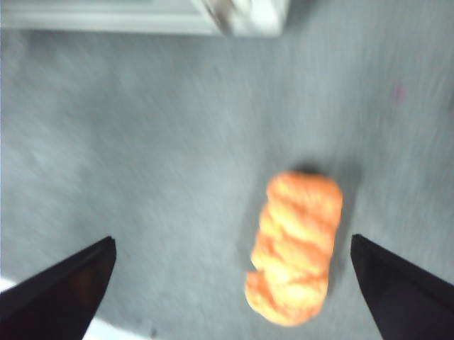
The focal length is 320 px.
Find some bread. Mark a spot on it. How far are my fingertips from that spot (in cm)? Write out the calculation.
Where the fingertips would meet: at (235, 245), depth ≈ 12.3 cm
Bread: at (294, 248), depth ≈ 22.7 cm
Ahead = object depth − fingertip depth = 22.7 − 12.3 = 10.4 cm
Right of the fingertips ≈ 4.3 cm
Down from the fingertips ≈ 2.7 cm
Total distance = √(ahead² + right² + down²) = √(10.4² + 4.3² + 2.7²) = 11.6 cm
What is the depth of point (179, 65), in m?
0.329
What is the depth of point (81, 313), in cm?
10.0
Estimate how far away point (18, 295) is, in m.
0.080
